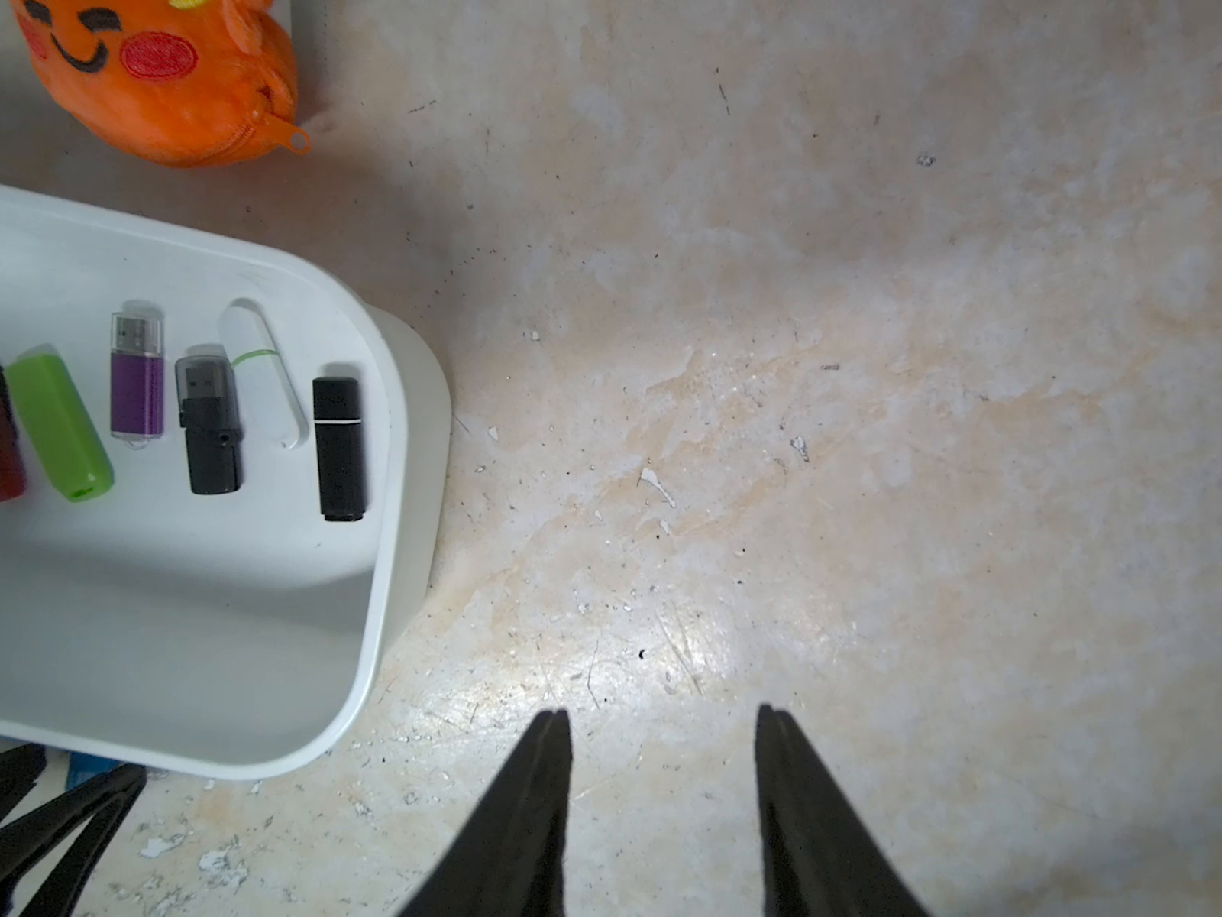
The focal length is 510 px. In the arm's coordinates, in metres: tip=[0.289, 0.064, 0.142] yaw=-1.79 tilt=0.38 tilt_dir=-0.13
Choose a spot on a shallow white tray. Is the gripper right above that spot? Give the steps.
Shallow white tray: at (158, 625)
Going straight down, the gripper lands at: (652, 545)
Offset right in the picture ≈ -0.210 m
Offset up in the picture ≈ -0.030 m
Picture right, in the arm's axes = (cos(yaw), sin(yaw)) = (cos(-1.79), sin(-1.79)) = (-0.217, -0.976)
Picture up, in the arm's axes = (-sin(yaw), cos(yaw)) = (0.976, -0.217)
Move = offset right × picture right + offset up × picture up = -0.210 × (-0.217, -0.976) + (-0.030) × (0.976, -0.217) = (0.016, 0.211) m
Goal = tip + move = (0.289, 0.064) + (0.016, 0.211) = (0.305, 0.275) m
Distance to move = √(0.016² + 0.211²) = 0.212 m
Lined up (within 0.02 m)? 0.212 ≥ 0.02, so no
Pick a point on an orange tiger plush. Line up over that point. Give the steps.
Orange tiger plush: at (173, 74)
Going straight down, the gripper lands at: (652, 545)
Offset right in the picture ≈ -0.157 m
Offset up in the picture ≈ 0.158 m
Picture right, in the arm's axes = (cos(yaw), sin(yaw)) = (cos(-1.79), sin(-1.79)) = (-0.217, -0.976)
Picture up, in the arm's axes = (-sin(yaw), cos(yaw)) = (0.976, -0.217)
Move = offset right × picture right + offset up × picture up = -0.157 × (-0.217, -0.976) + 0.158 × (0.976, -0.217) = (0.188, 0.119) m
Goal = tip + move = (0.289, 0.064) + (0.188, 0.119) = (0.477, 0.183) m
Distance to move = √(0.188² + 0.119²) = 0.222 m
Lined up to begin with (within 0.02 m)? 0.222 ≥ 0.02, so no
